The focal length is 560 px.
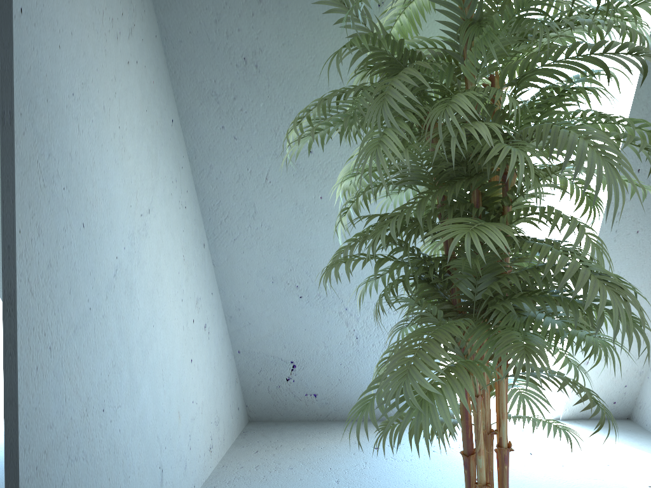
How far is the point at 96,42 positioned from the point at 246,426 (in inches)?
93.9

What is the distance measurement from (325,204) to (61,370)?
139cm

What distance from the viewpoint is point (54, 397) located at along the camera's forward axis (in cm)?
133

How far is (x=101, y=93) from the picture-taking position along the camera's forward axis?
162 cm

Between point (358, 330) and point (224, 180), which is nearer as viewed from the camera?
point (224, 180)

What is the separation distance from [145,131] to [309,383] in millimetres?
1799

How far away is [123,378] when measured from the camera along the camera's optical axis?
1708 millimetres

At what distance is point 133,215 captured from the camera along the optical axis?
1.82 metres

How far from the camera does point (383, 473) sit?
2.53 m

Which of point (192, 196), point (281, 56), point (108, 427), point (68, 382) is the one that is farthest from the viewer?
point (192, 196)

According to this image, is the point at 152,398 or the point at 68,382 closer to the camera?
the point at 68,382

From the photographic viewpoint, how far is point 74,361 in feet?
4.69

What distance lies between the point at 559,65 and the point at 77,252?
130 centimetres

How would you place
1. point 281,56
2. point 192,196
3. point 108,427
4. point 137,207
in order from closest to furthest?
point 108,427 < point 137,207 < point 281,56 < point 192,196

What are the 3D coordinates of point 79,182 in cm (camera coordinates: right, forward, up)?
(-65, 148, 16)

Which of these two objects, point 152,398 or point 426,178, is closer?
point 426,178

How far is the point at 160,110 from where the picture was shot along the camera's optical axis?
2.09 m

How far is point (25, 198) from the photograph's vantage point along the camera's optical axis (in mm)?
1244

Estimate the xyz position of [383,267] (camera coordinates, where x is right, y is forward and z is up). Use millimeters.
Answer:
(277, 2686, -111)

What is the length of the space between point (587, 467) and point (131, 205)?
88.3 inches

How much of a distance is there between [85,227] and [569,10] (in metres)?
1.41

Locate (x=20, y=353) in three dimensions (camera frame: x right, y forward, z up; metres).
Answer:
(-0.65, 1.21, -0.23)

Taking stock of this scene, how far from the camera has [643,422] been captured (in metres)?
3.08
